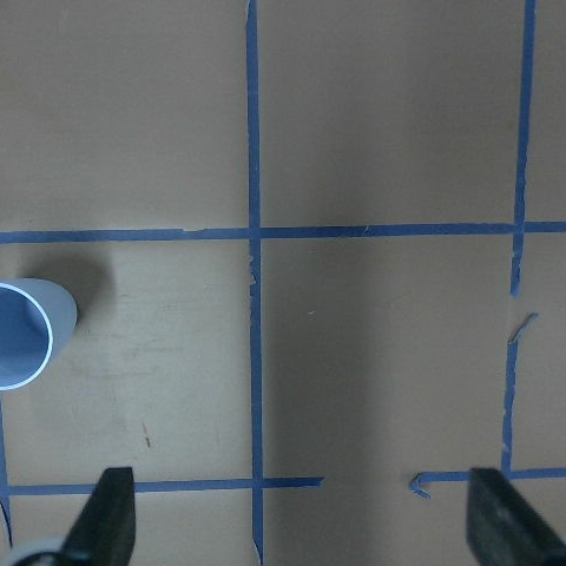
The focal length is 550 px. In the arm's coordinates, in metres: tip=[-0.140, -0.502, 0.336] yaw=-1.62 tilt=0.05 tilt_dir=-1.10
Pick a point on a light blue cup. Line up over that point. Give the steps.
Light blue cup: pixel (4, 327)
Spot straight below the gripper: (255, 314)
Error right in the picture: about -0.219 m
Error up in the picture: about -0.004 m
Picture right, in the arm's axes = (cos(yaw), sin(yaw)) = (cos(-1.62), sin(-1.62)) = (-0.049, -0.999)
Picture up, in the arm's axes = (-sin(yaw), cos(yaw)) = (0.999, -0.049)
Move = error right * picture right + error up * picture up = -0.219 * (-0.049, -0.999) + (-0.004) * (0.999, -0.049) = (0.007, 0.219) m
Target = tip + move = (-0.140, -0.502) + (0.007, 0.219) = (-0.133, -0.283) m
Length of the move = sqrt(0.007^2 + 0.219^2) = 0.219 m
Lined up to begin with (within 0.02 m)? 0.219 >= 0.02, so no
